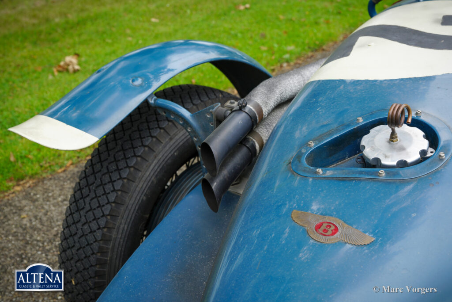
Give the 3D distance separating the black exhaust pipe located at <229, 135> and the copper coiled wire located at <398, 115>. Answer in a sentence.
The direct distance between the black exhaust pipe located at <229, 135> and the copper coiled wire located at <398, 115> works out to 0.38 m.

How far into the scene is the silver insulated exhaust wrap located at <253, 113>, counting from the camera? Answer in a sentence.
From the viewpoint of this photo, the silver insulated exhaust wrap located at <253, 113> is 1.43 m away.

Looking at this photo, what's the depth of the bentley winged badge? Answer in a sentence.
Looking through the camera, the bentley winged badge is about 1.10 m away.

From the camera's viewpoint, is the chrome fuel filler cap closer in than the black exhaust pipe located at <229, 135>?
Yes

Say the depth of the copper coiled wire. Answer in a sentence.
The distance between the lens and the copper coiled wire is 1.12 m.

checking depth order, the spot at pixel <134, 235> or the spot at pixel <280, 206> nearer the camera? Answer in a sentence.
Between the spot at pixel <134, 235> and the spot at pixel <280, 206>, the one closer to the camera is the spot at pixel <280, 206>.

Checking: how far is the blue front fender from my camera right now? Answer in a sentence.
The blue front fender sits 1.63 m from the camera.

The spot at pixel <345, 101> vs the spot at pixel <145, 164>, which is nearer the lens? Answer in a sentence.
The nearer to the camera, of the spot at pixel <345, 101> and the spot at pixel <145, 164>, is the spot at pixel <345, 101>.

